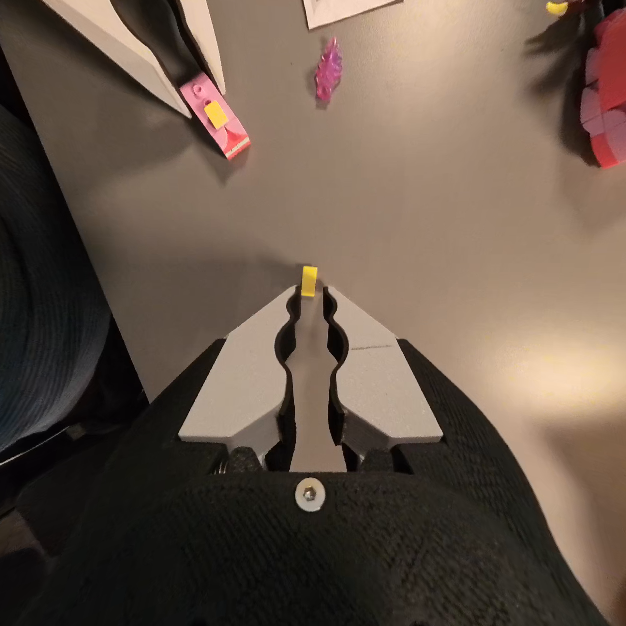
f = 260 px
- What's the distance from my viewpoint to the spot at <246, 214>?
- ~154 mm
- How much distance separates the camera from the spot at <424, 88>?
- ~137 mm
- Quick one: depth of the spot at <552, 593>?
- ~41 mm
